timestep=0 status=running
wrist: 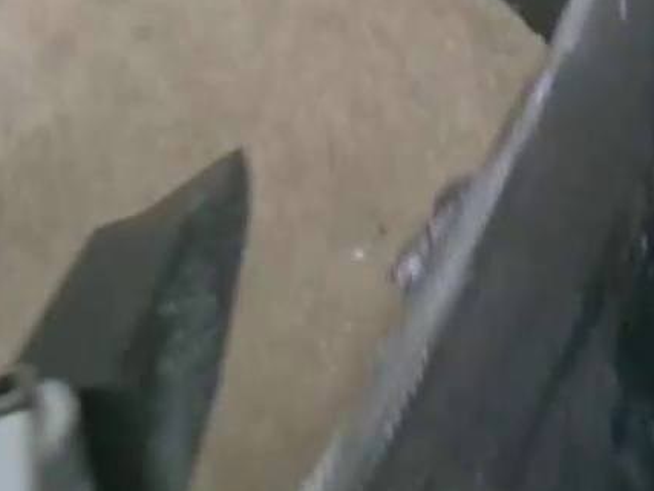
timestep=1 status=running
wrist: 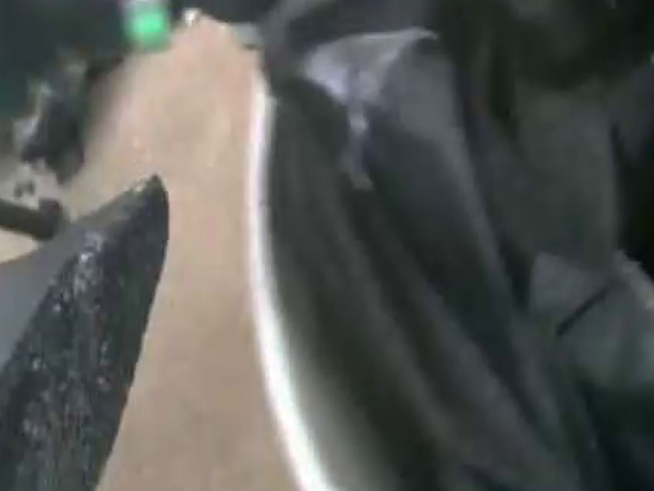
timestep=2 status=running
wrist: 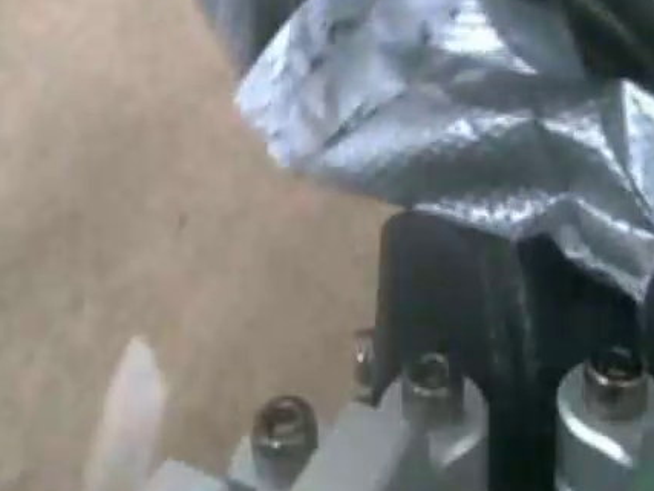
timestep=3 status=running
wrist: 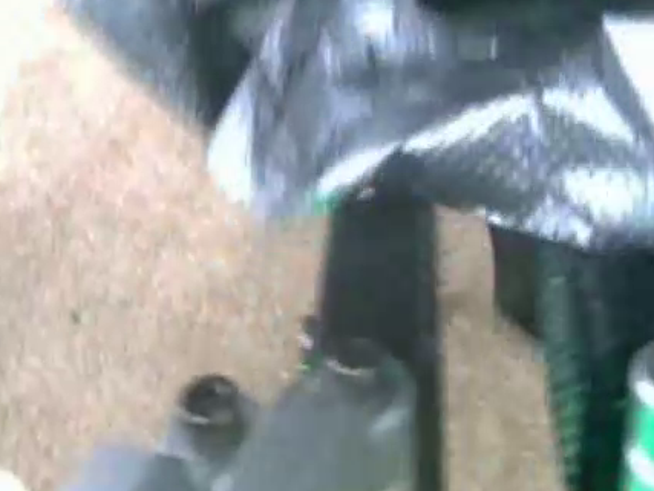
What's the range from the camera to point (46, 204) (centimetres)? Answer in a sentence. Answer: I'd estimate 58.3 centimetres.
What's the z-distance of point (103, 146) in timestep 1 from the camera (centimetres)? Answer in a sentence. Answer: That's 100.9 centimetres.
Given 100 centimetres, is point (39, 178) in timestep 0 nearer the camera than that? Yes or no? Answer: yes
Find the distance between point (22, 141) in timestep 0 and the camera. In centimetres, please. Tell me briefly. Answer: 51.0 centimetres.
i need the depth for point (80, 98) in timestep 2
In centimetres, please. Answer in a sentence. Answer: It's about 68.6 centimetres away.
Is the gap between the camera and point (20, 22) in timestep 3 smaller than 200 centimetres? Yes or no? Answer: yes
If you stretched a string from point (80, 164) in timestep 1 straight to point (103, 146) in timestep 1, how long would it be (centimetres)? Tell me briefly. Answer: Roughly 3.5 centimetres.
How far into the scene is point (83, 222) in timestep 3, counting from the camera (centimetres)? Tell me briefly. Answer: 56.3 centimetres from the camera.
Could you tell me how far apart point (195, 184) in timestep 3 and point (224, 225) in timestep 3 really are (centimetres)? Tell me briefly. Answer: Roughly 4.0 centimetres in a straight line.
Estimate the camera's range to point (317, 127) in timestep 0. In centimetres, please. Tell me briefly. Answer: Roughly 53.7 centimetres from the viewpoint.
